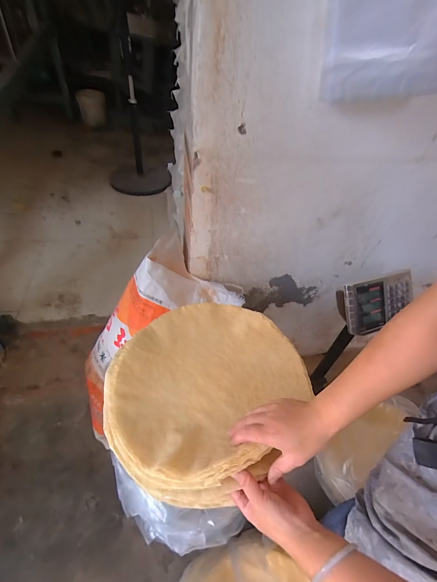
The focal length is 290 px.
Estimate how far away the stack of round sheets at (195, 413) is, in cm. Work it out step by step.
Opposite edges: (103, 397), (312, 397)
Actual size ≈ 37.5 cm
Size in pixels = 312 - 103 = 209 px
Depth = focal length * actual size / size in pixels = 290 * 37.5 / 209 = 52.0 cm
